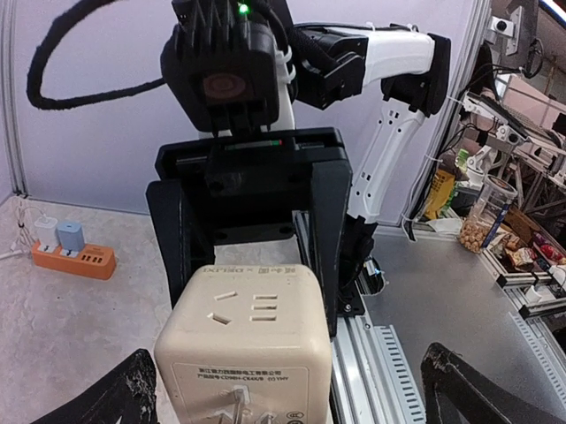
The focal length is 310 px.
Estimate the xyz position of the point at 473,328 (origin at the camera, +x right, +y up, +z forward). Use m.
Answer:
(0.379, -0.231, 0.517)

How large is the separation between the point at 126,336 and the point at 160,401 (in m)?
0.11

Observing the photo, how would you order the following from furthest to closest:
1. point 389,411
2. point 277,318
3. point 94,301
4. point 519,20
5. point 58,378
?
1. point 519,20
2. point 94,301
3. point 389,411
4. point 58,378
5. point 277,318

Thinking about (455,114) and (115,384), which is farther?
(455,114)

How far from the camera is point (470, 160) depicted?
1015mm

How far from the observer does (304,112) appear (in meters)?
0.63

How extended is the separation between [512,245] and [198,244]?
2.85m

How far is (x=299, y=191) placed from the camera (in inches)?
6.40

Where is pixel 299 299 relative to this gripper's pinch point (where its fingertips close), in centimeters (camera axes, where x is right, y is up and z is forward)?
(0.4, 2.1, 0.8)

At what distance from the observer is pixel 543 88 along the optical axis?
3.02m

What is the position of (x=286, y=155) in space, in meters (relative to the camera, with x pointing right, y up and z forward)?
(0.001, 0.028, 0.151)

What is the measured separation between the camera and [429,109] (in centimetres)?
40.9

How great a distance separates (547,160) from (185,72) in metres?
4.17

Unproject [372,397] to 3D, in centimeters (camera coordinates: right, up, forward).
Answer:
(12.4, -25.9, 37.3)

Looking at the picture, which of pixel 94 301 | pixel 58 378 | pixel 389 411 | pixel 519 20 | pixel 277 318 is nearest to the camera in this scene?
pixel 277 318

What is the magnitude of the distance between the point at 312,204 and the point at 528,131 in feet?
2.05

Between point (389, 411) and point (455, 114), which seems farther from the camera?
point (455, 114)

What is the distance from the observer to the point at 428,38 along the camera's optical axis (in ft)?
1.05

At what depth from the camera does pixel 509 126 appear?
1.623 ft

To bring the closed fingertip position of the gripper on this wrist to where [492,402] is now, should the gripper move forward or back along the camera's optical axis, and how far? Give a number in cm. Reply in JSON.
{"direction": "back", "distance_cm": 4.0}

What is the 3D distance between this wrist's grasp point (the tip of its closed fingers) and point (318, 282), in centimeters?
4.3

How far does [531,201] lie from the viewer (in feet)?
9.26

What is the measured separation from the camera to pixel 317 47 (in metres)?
0.20

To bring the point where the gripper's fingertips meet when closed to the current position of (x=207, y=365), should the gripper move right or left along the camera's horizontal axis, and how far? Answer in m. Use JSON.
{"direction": "left", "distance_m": 0.024}

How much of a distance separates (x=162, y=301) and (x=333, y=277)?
0.40 m

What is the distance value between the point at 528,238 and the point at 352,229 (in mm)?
3283

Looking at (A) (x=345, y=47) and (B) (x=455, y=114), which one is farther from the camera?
(B) (x=455, y=114)
